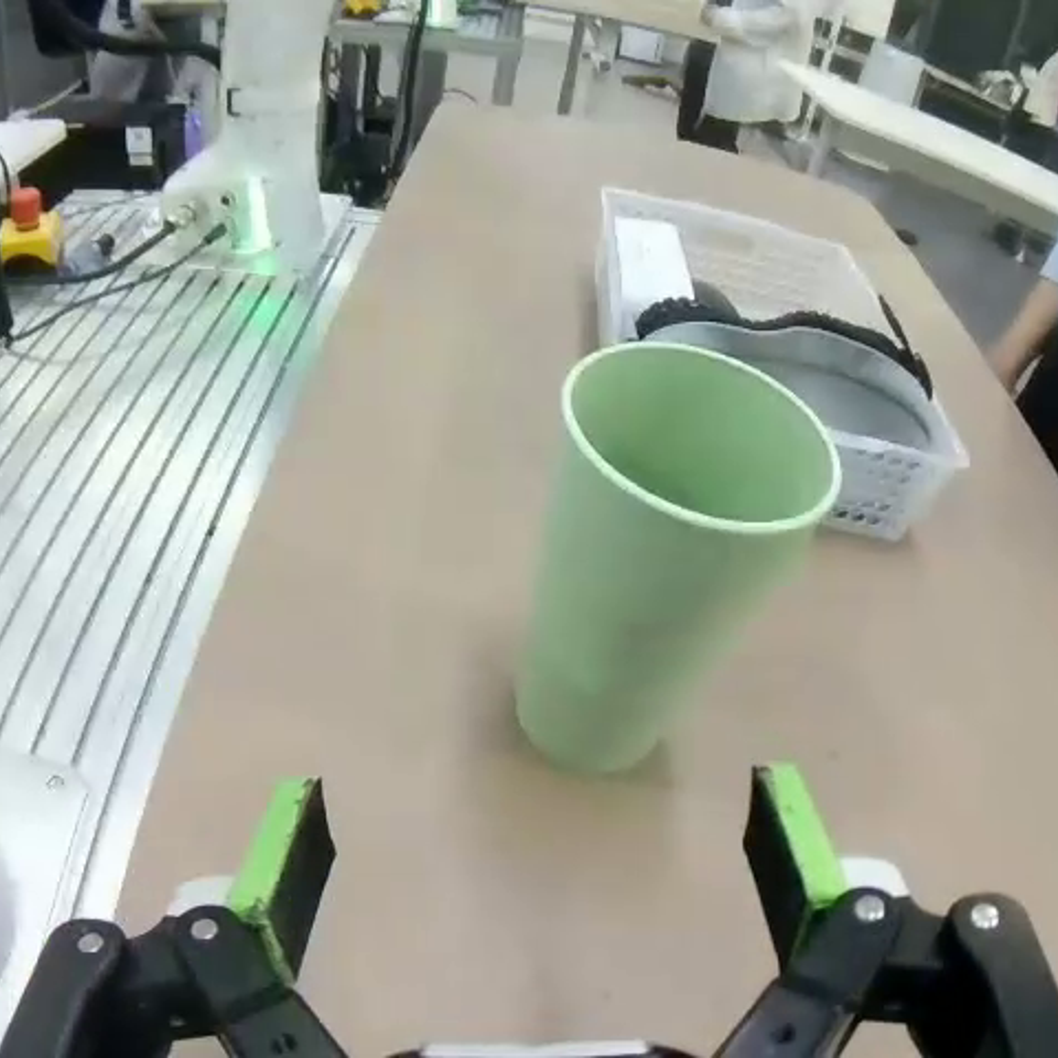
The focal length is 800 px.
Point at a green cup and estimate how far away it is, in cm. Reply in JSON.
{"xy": [699, 472], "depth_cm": 28.5}
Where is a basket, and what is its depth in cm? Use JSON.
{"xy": [772, 270], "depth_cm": 60.5}
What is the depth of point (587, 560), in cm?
23.7
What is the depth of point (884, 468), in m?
0.407
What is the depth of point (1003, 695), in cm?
38.1
